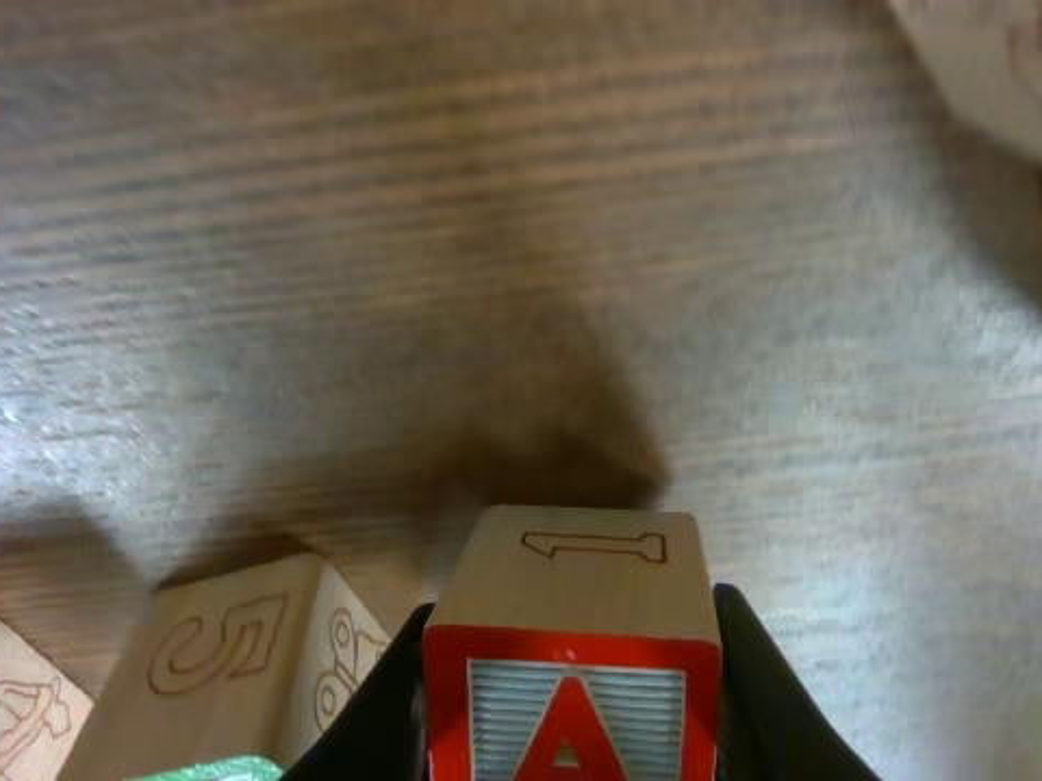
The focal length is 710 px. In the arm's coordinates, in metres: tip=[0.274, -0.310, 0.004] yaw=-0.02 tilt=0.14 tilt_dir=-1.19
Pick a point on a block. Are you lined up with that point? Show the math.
Block: pixel (572, 630)
Spot straight below the gripper: (551, 558)
Offset right in the picture ≈ 0.001 m
Offset up in the picture ≈ 0.021 m, after correcting for the viewing angle (in raw pixels, the point is below the landing spot)
Picture right, in the arm's axes = (cos(yaw), sin(yaw)) = (cos(-0.02), sin(-0.02)) = (1.000, -0.020)
Picture up, in the arm's axes = (-sin(yaw), cos(yaw)) = (0.020, 1.000)
Move = offset right × picture right + offset up × picture up = 0.001 × (1.000, -0.020) + 0.021 × (0.020, 1.000) = (0.001, 0.021) m
Goal = tip + move = (0.274, -0.310) + (0.001, 0.021) = (0.275, -0.289) m
Length of the move = √(0.001² + 0.021²) = 0.021 m
Lined up (within 0.02 m)? 0.021 ≥ 0.02, so no
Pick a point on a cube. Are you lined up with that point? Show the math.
Cube: pixel (259, 643)
Spot straight below the gripper: (551, 558)
Offset right in the picture ≈ -0.040 m
Offset up in the picture ≈ 0.001 m
Picture right, in the arm's axes = (cos(yaw), sin(yaw)) = (cos(-0.02), sin(-0.02)) = (1.000, -0.020)
Picture up, in the arm's axes = (-sin(yaw), cos(yaw)) = (0.020, 1.000)
Move = offset right × picture right + offset up × picture up = -0.040 × (1.000, -0.020) + 0.001 × (0.020, 1.000) = (-0.040, 0.002) m
Goal = tip + move = (0.274, -0.310) + (-0.040, 0.002) = (0.234, -0.308) m
Length of the move = √((-0.040)² + 0.002²) = 0.040 m
Lined up (within 0.02 m)? 0.040 ≥ 0.02, so no
